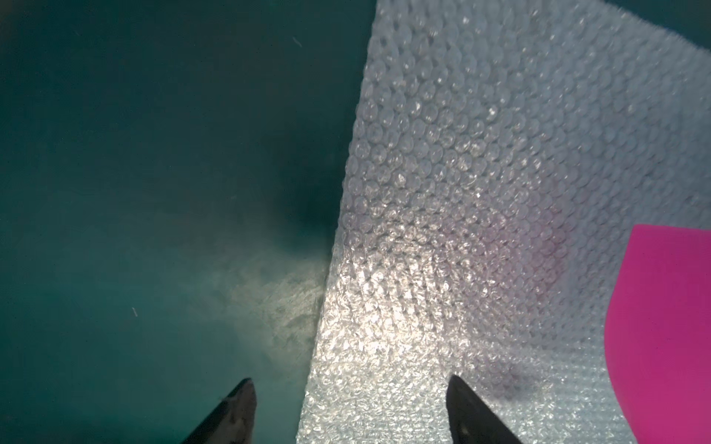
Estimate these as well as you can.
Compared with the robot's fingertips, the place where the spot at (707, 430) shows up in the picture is lower.
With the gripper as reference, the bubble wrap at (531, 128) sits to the right.
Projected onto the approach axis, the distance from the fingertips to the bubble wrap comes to 8.9 centimetres.
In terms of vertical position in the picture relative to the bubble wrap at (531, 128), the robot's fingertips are further down.
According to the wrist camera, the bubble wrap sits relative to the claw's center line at 7.2 centimetres up.
